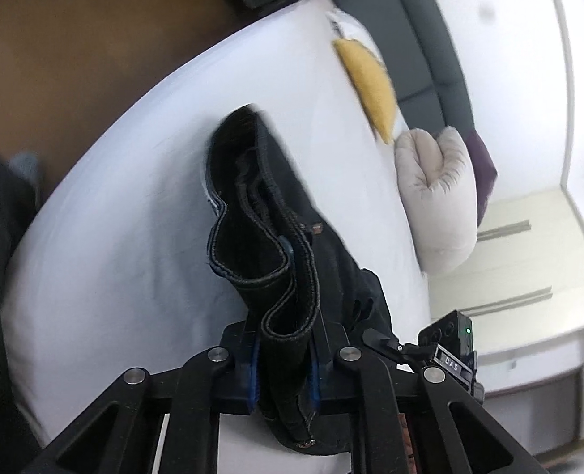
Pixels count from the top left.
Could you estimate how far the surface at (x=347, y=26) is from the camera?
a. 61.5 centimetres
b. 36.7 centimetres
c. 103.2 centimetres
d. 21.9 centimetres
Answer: c.
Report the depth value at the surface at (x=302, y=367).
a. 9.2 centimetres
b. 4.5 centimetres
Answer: a.
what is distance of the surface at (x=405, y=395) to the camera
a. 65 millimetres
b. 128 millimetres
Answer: a.
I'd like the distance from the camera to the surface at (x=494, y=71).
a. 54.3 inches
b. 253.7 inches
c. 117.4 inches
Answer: a.
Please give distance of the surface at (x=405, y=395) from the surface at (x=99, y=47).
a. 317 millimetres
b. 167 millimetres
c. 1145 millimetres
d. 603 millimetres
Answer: c.
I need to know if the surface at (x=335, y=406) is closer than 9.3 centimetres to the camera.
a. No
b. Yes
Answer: b.
